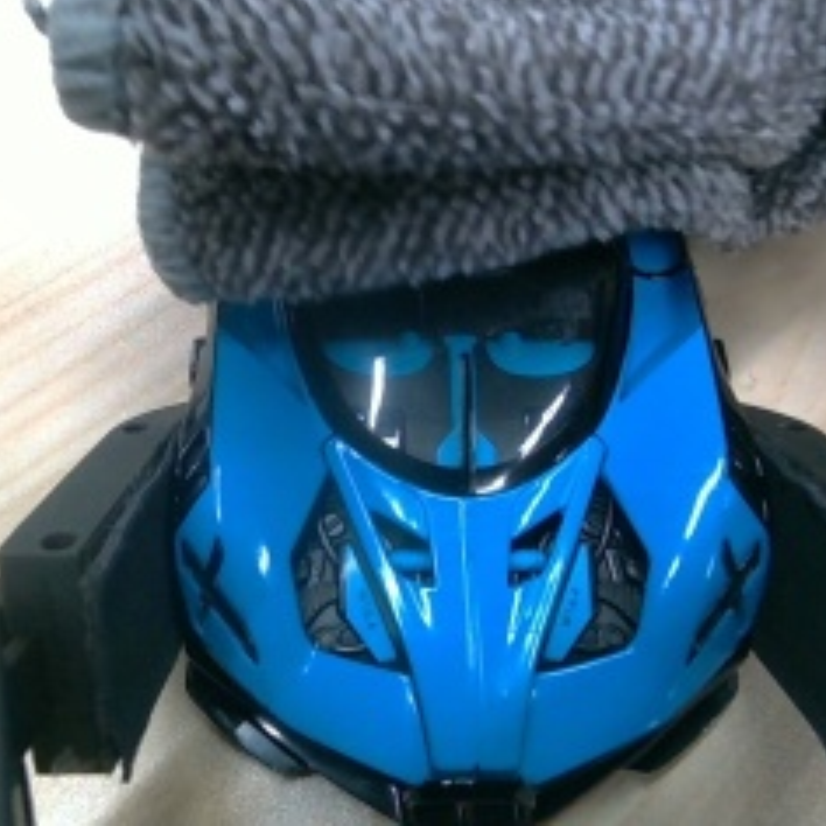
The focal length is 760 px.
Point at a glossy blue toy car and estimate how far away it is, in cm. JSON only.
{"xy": [470, 537], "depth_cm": 7.4}
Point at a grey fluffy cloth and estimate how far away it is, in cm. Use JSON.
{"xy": [400, 134], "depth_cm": 6.7}
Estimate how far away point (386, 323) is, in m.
0.084
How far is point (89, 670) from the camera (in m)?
0.064
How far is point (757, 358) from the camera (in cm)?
12.1
